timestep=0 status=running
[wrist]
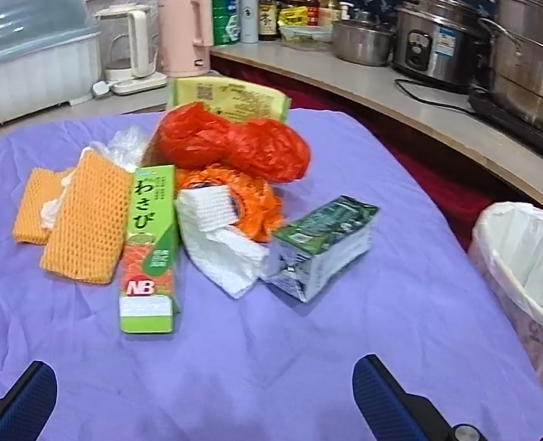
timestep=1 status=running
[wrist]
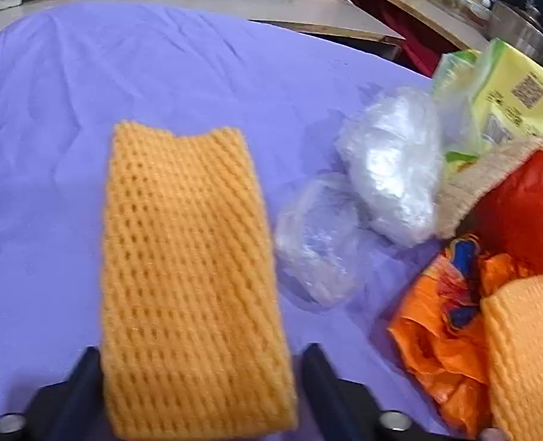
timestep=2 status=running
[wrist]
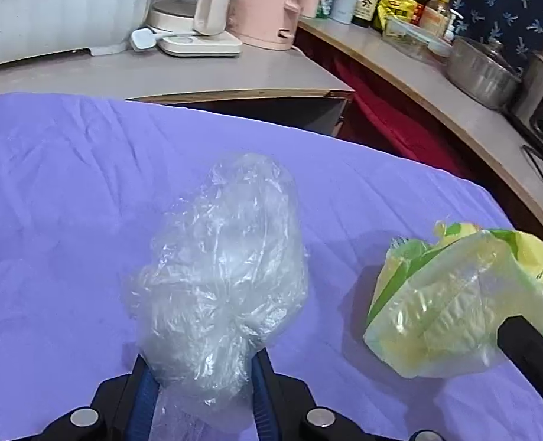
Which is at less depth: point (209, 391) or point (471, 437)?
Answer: Point (209, 391).
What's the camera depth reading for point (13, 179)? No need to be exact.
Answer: Roughly 22 centimeters.
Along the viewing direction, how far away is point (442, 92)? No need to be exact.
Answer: Roughly 63 centimeters.
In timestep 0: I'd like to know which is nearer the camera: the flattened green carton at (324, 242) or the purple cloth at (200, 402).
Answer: The purple cloth.
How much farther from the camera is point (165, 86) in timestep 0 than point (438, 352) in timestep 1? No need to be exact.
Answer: 72 centimeters.
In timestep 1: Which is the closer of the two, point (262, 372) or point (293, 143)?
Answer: Point (262, 372).
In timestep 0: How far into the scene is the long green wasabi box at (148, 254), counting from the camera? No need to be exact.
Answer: Roughly 27 centimeters.
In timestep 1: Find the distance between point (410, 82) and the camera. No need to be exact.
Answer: Roughly 35 centimeters.
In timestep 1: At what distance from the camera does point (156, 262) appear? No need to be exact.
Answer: Roughly 12 centimeters.
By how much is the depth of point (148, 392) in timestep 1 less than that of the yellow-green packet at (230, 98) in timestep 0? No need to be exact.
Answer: 33 centimeters.
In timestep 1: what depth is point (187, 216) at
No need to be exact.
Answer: Roughly 13 centimeters.
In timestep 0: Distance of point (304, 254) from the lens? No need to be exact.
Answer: Roughly 26 centimeters.
